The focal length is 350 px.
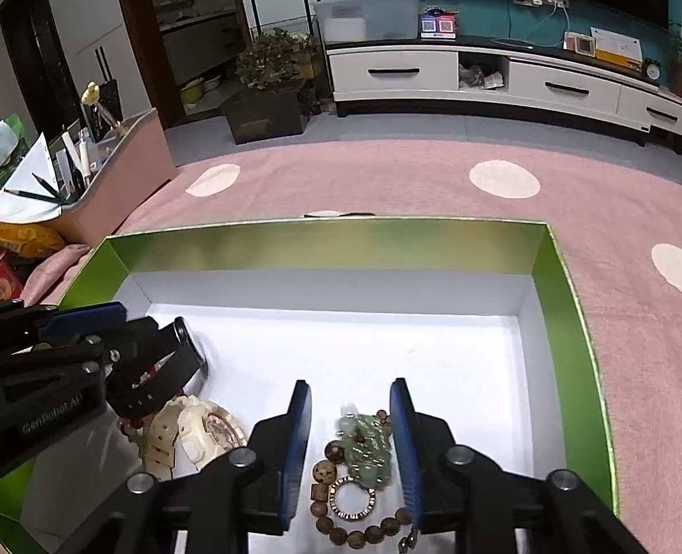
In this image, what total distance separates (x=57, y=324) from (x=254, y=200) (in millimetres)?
238

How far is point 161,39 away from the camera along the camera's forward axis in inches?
76.02

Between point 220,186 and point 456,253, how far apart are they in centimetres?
30.3

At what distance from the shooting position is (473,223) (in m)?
0.158

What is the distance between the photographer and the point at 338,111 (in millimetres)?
1670

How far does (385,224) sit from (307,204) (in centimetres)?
17.1

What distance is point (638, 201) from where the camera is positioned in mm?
269

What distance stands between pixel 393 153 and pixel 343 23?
1.410 metres

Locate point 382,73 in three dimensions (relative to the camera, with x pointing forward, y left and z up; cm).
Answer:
(145.0, -18.5, 95.8)

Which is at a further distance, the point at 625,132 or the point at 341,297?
the point at 625,132

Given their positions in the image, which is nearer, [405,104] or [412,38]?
[412,38]

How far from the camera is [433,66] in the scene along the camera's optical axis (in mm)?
1369

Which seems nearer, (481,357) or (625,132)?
(481,357)

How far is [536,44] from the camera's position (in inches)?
51.20

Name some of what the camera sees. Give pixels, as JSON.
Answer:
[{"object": "brown wooden bead bracelet", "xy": [352, 530]}, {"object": "pale green jade bead bracelet", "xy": [366, 447]}, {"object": "pink dotted cloth", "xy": [672, 387]}]

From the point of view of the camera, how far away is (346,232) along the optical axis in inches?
6.89

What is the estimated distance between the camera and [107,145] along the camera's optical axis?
1.224 ft

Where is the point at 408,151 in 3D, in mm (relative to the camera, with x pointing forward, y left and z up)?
(369, -73, 141)
